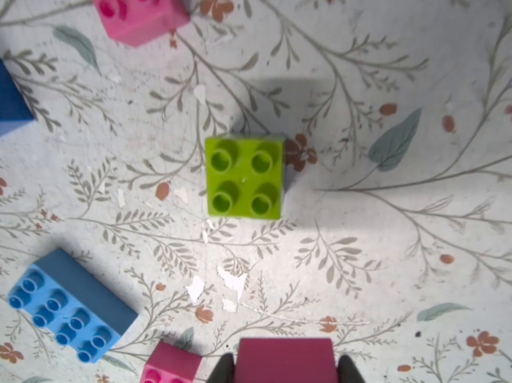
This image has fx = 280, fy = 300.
Q1. Length of the straight line joining the pink end brick near (x=173, y=365) and the blue brick near (x=70, y=305)?
A1. Approximately 7.0 cm.

Q2. How far should the jaws open to grab the lime green brick near (x=244, y=162)?
A2. Approximately 3.1 cm.

Q3. Which one is more in the foreground, the lime green brick near (x=244, y=162) or the pink end brick near (x=173, y=365)?
A3. The lime green brick.

